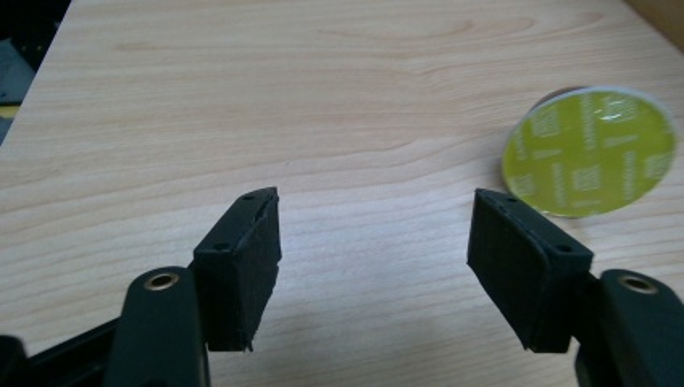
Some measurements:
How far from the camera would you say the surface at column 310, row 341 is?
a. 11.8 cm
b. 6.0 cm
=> a. 11.8 cm
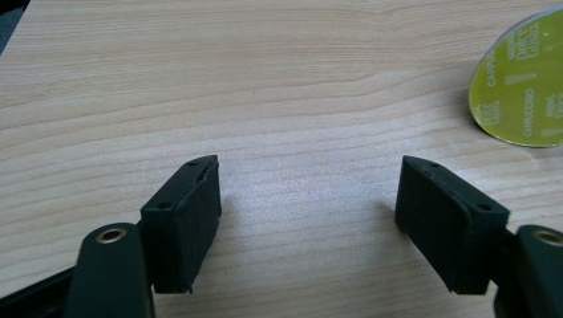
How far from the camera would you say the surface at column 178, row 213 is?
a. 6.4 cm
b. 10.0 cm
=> a. 6.4 cm
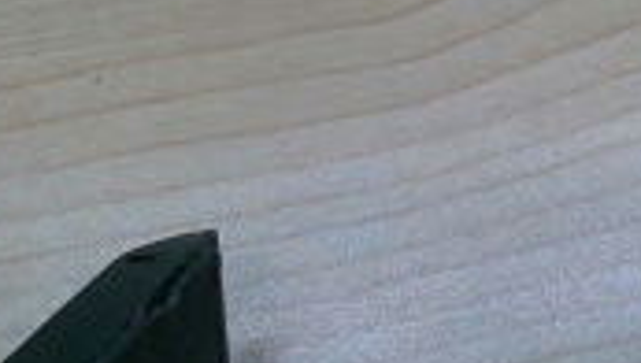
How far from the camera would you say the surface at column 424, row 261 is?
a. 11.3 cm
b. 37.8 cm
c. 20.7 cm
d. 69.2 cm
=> a. 11.3 cm
